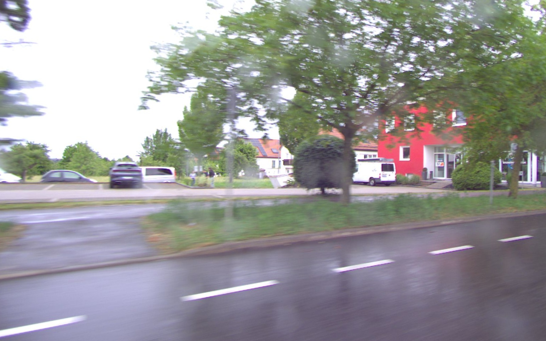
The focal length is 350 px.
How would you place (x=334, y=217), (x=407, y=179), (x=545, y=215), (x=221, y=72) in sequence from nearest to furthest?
(x=334, y=217), (x=221, y=72), (x=545, y=215), (x=407, y=179)

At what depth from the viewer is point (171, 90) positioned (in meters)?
7.64

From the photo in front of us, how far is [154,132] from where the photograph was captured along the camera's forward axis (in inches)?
2092

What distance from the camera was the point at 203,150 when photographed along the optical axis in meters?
7.70

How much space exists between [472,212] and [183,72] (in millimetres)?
7767

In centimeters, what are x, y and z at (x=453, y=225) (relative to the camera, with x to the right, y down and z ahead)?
(408, 119, 774)

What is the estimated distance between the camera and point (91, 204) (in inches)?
405

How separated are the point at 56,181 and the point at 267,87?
67.4ft

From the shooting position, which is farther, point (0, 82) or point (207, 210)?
point (207, 210)

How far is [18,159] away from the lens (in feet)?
97.8

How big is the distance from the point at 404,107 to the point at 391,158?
1040 inches

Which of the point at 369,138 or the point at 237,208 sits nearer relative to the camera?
the point at 237,208

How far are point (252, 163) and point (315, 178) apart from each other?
3877 centimetres

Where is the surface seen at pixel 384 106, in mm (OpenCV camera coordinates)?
(2948, -1627, 9055)

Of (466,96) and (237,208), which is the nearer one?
(237,208)

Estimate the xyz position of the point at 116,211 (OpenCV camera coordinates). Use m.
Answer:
(-3.80, 0.97, 8.71)

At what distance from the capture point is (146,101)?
7.59 meters

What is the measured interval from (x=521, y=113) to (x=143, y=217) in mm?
11216

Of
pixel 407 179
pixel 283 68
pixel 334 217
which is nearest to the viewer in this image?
pixel 283 68

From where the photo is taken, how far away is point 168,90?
7492 millimetres

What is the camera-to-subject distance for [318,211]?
728 cm

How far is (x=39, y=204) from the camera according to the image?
9860 millimetres

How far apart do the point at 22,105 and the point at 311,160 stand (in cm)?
974
